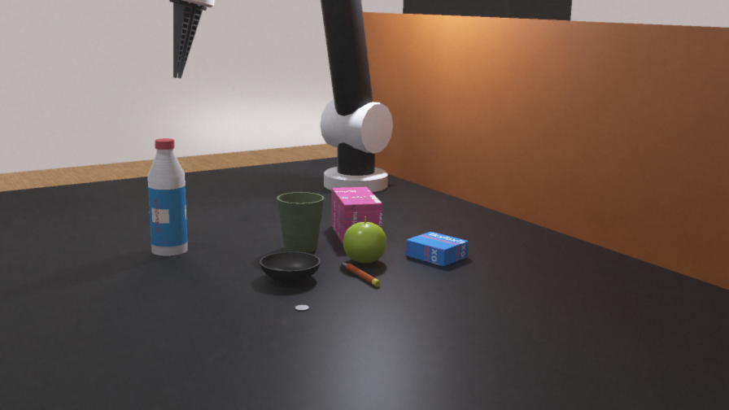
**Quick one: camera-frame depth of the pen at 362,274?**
The pen at 362,274 sits about 1.18 meters away.

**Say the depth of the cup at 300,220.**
That's 1.28 meters.

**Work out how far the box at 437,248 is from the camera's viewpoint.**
1.25 meters, roughly.

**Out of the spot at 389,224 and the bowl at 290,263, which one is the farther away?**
The spot at 389,224 is further.

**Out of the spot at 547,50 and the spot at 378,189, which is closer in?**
the spot at 547,50

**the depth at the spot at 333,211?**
The depth is 1.43 meters.

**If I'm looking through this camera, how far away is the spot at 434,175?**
About 1.83 meters from the camera.

